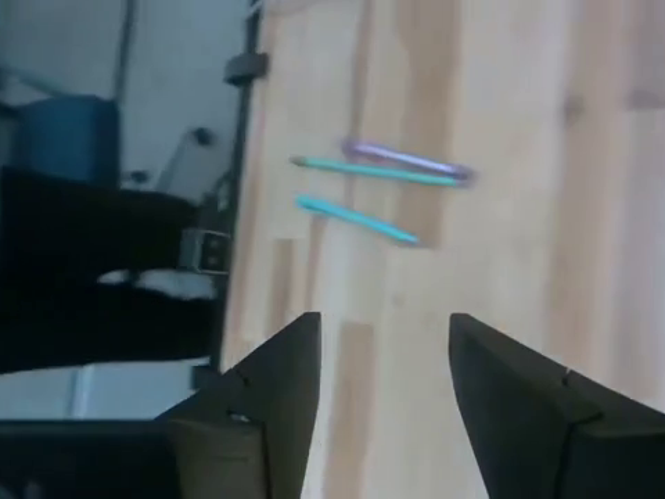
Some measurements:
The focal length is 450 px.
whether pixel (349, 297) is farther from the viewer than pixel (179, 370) no
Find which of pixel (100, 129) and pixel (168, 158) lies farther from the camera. pixel (168, 158)
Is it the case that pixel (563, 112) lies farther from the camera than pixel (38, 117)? no
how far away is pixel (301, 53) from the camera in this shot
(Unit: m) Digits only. 0.487
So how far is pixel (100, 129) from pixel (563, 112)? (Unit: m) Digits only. 1.156
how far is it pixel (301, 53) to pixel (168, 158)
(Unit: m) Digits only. 1.503
